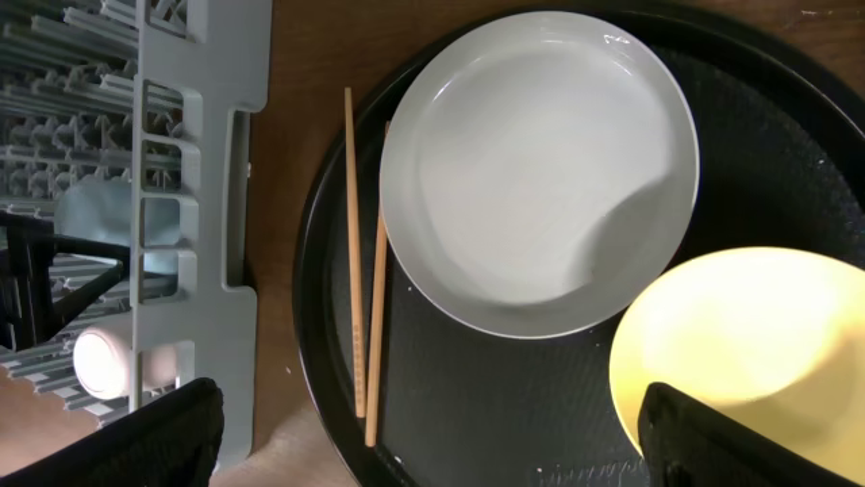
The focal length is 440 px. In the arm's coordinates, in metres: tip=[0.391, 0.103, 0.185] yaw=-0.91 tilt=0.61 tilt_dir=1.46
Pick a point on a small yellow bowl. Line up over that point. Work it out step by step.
Small yellow bowl: pixel (744, 326)
Going straight down, the gripper lands at: (568, 296)
Offset right in the picture ≈ 0.087 m
Offset up in the picture ≈ -0.010 m
Picture right, in the arm's axes = (cos(yaw), sin(yaw)) = (cos(-0.91), sin(-0.91)) = (0.614, -0.790)
Picture up, in the arm's axes = (-sin(yaw), cos(yaw)) = (0.790, 0.614)
Move = offset right × picture right + offset up × picture up = 0.087 × (0.614, -0.790) + (-0.010) × (0.790, 0.614) = (0.046, -0.075) m
New position = tip + move = (0.391, 0.103) + (0.046, -0.075) = (0.437, 0.028) m
Distance to move = √(0.046² + (-0.075)²) = 0.088 m
Lined up to begin with (within 0.02 m)? 0.088 ≥ 0.02, so no
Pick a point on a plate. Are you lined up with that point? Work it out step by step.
Plate: pixel (542, 156)
Going straight down, the gripper lands at: (568, 296)
Offset right in the picture ≈ -0.016 m
Offset up in the picture ≈ 0.084 m
Picture right, in the arm's axes = (cos(yaw), sin(yaw)) = (cos(-0.91), sin(-0.91)) = (0.614, -0.790)
Picture up, in the arm's axes = (-sin(yaw), cos(yaw)) = (0.790, 0.614)
Move = offset right × picture right + offset up × picture up = -0.016 × (0.614, -0.790) + 0.084 × (0.790, 0.614) = (0.057, 0.064) m
New position = tip + move = (0.391, 0.103) + (0.057, 0.064) = (0.448, 0.167) m
Distance to move = √(0.057² + 0.064²) = 0.086 m
Lined up (within 0.02 m)? 0.086 ≥ 0.02, so no
